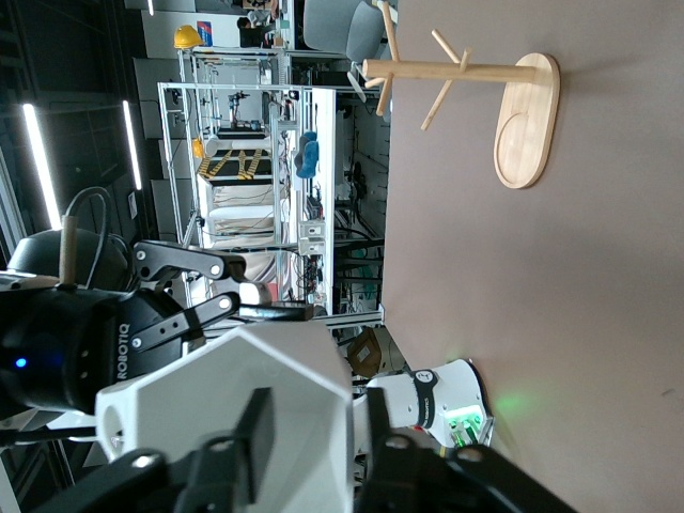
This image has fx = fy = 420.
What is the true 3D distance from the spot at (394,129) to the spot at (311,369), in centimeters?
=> 134.2 centimeters
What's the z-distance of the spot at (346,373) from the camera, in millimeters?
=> 171 millimeters
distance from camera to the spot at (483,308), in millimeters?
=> 911 millimeters
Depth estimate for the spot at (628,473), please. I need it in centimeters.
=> 56.4 centimeters
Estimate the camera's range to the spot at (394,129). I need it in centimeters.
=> 140.1 centimeters
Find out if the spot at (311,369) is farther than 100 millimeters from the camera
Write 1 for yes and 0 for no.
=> 1
